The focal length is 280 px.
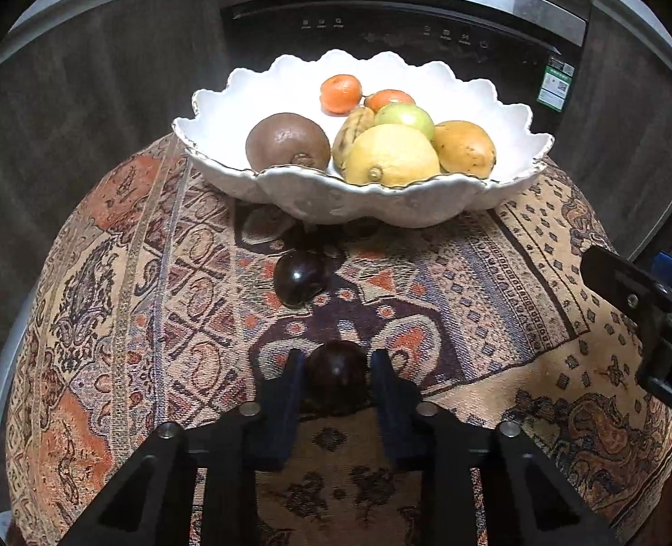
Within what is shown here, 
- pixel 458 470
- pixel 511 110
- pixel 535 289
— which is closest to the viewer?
pixel 458 470

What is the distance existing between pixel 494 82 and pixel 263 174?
0.403m

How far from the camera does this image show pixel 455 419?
0.229 ft

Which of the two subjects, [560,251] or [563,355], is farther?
[560,251]

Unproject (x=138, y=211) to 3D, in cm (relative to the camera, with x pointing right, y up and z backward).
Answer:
(-17.8, 5.8, -20.1)

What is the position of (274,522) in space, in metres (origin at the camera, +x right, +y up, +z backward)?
(-0.027, -0.105, -0.080)

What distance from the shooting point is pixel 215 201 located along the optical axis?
199 mm

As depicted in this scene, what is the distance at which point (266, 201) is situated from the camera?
5.90 inches

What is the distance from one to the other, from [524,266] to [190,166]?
301 mm

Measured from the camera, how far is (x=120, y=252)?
172 millimetres

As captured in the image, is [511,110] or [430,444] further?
[511,110]

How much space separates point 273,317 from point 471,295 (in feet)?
0.362

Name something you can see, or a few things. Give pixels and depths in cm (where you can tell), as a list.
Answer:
- mango [464, 148]: 17.1 cm
- banana [353, 129]
- lemon [392, 155]: 12.7 cm
- dark plum [337, 372]: 10.4 cm
- white scalloped bowl [295, 197]: 11.6 cm
- green apple [405, 117]: 17.4 cm

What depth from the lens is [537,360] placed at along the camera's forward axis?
4.65 inches

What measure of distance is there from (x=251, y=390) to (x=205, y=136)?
171 mm

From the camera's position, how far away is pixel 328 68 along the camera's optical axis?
26.0 cm

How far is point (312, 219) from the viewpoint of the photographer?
0.139m

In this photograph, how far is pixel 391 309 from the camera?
5.60 inches
